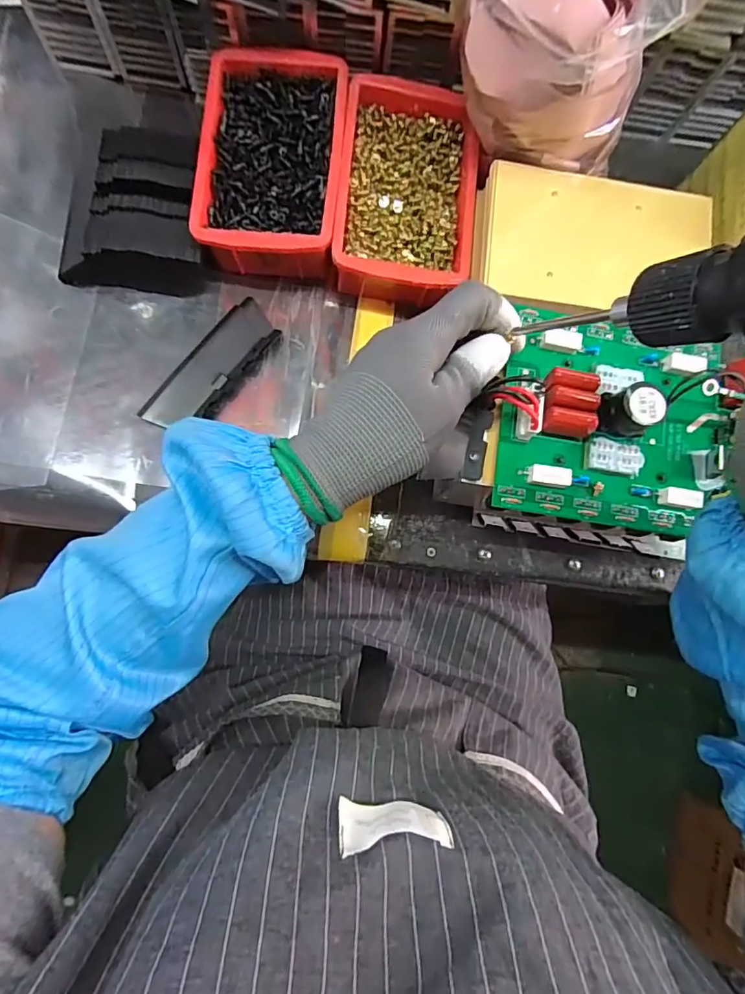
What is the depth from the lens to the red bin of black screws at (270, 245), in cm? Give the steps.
Edge pixels: (279, 49), (256, 275)
True size across the view: about 16.9 cm
Apparent size = sqrt((279 - 256)^2 + (275 - 49)^2) = 227 px
Focal length: about 500 px
Distance from the camera = focal length * true size / apparent size = 500 * 16.9 / 227 = 37.2 cm
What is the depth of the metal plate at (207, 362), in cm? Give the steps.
Edge pixels: (264, 312), (160, 427)
True size across the view: about 11.6 cm
Apparent size = sqrt((264 - 160)^2 + (427 - 312)^2) = 155 px
Distance from the camera = focal length * true size / apparent size = 500 * 11.6 / 155 = 37.4 cm
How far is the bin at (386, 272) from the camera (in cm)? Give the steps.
Edge pixels: (418, 82), (394, 303)
True size across the view: about 16.9 cm
Apparent size = sqrt((418 - 394)^2 + (303 - 82)^2) = 222 px
Distance from the camera = focal length * true size / apparent size = 500 * 16.9 / 222 = 38.1 cm
